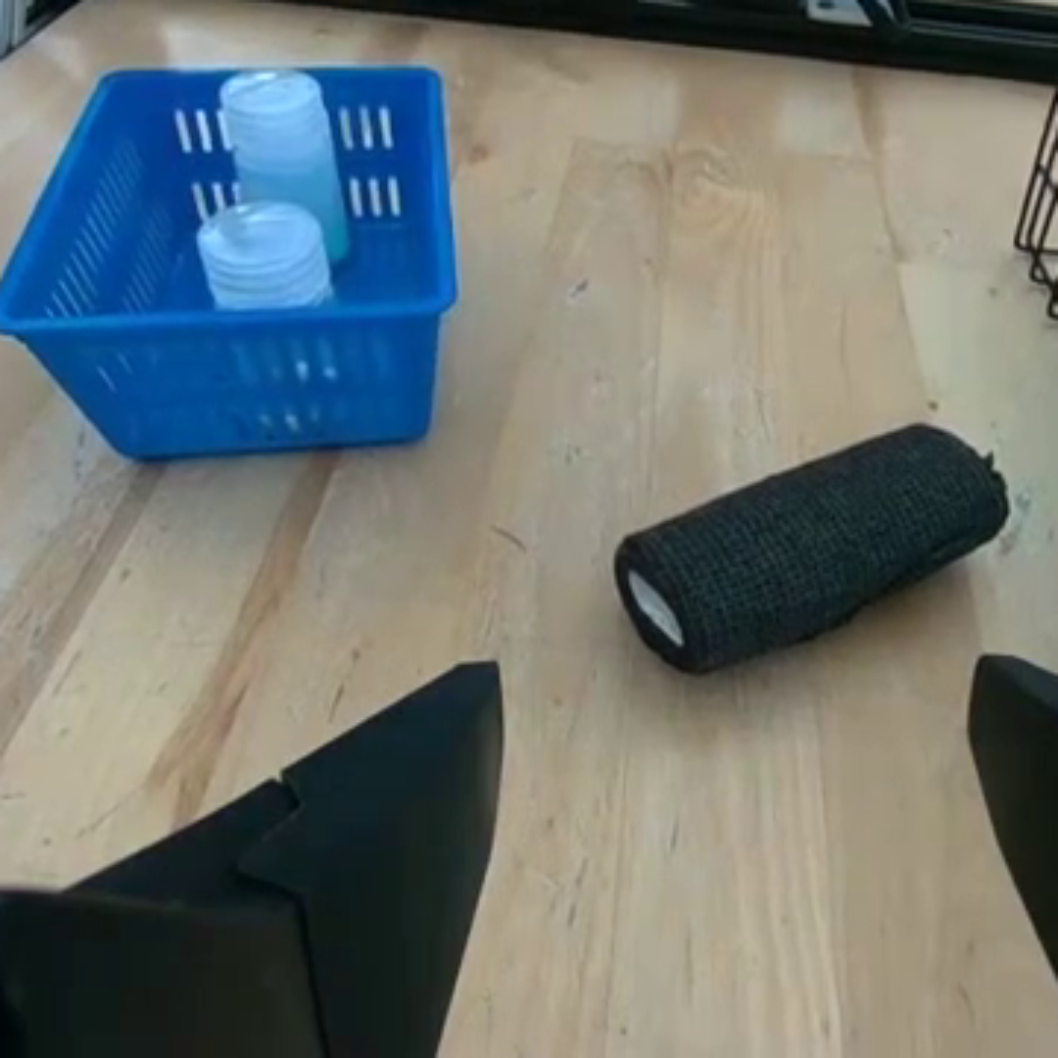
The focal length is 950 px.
Operator: What does the black roll measure across? In cm, please. Number only.
Robot: 4.2
Operator: What's the camera's distance to the black roll? In cm, please. Number only.
Robot: 23.5
